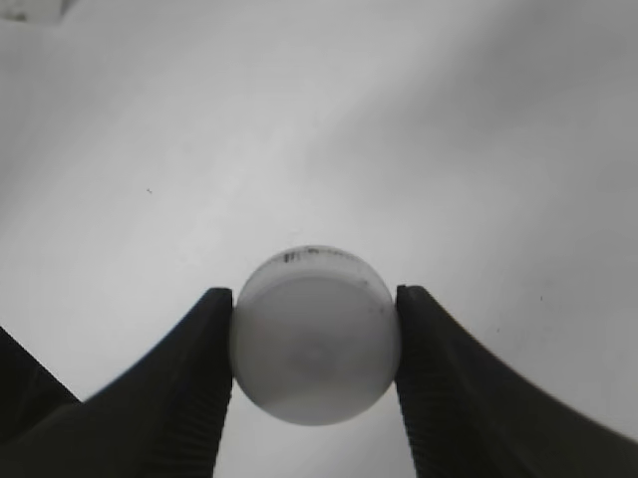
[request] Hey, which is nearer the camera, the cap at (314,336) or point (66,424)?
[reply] Point (66,424).
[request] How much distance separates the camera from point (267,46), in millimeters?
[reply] Approx. 239 millimeters.
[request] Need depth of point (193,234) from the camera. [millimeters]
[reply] Approx. 268 millimeters.
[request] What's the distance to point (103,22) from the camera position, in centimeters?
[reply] Approx. 24.6 centimeters.
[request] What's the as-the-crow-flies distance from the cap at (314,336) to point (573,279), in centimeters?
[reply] Approx. 18.2 centimeters.
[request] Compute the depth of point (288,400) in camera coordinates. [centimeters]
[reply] Approx. 12.1 centimeters.
